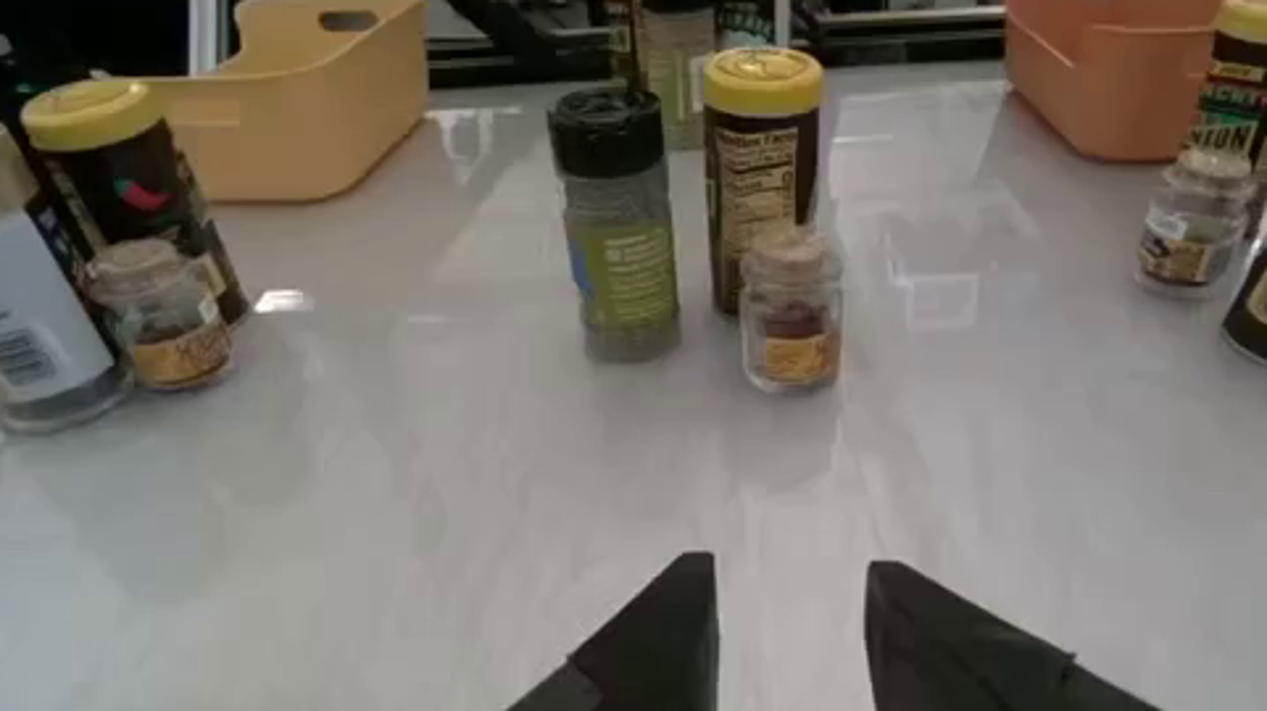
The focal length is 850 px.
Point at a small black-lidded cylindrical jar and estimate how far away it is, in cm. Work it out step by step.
Position in the image: (607, 119)
Opposite edges: (600, 88), (639, 359)
Size in the image = sqrt((639 - 600)^2 + (359 - 88)^2) = 274 px
Real size ≈ 11.3 cm
Depth = focal length * real size / size in the image = 850 * 11.3 / 274 = 35.1 cm
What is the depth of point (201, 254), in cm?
39.0
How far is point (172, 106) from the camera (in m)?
0.48
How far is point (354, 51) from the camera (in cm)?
51.9
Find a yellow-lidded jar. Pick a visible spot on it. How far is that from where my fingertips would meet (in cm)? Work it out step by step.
Where the fingertips would meet: pixel (798, 587), depth ≈ 10.9 cm
Yellow-lidded jar: pixel (765, 82), depth ≈ 33.9 cm
Ahead = object depth - fingertip depth = 33.9 - 10.9 = 23.0 cm
Right of the fingertips ≈ 0.9 cm
Down from the fingertips ≈ -16.3 cm
Total distance = sqrt(ahead^2 + right^2 + down^2) = sqrt(23.0^2 + 0.9^2 + (-16.3)^2) = 28.2 cm
